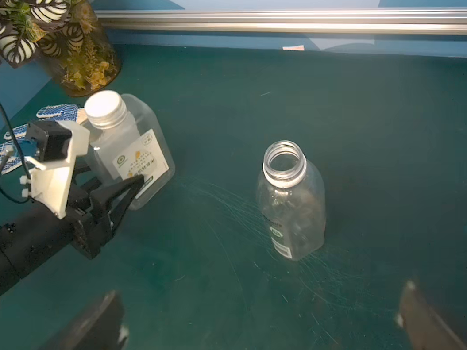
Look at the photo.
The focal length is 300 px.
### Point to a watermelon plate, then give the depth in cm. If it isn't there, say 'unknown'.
unknown

### Find a round bottle. Give the pixel, then the depth in cm. If it isn't there, say 'unknown'.
<292, 201>, 28.5 cm

### Where in the image can you see a white cap? If it isn't there, say 'unknown'.
<105, 108>

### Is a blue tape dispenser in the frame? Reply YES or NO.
NO

